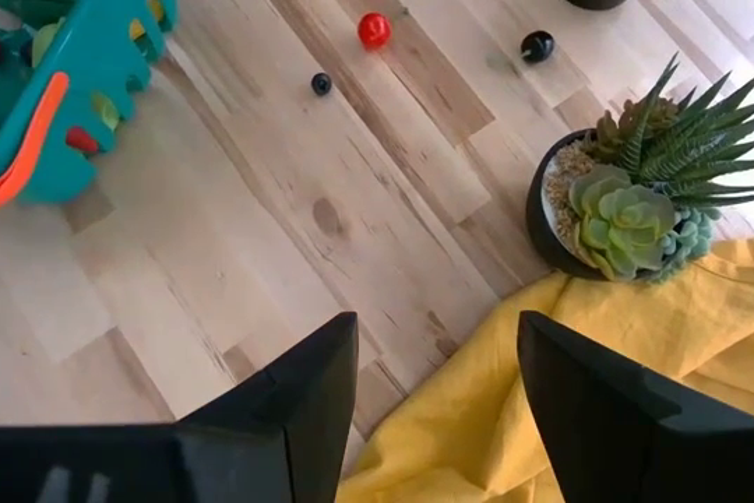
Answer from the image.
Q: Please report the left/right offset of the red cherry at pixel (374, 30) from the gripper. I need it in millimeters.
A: My estimate is 31 millimeters left.
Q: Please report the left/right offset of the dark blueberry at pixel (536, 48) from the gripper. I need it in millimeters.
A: My estimate is 95 millimeters right.
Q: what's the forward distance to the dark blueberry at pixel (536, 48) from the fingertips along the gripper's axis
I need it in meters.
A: 0.292 meters forward.
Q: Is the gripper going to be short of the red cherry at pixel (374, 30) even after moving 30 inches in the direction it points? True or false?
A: false
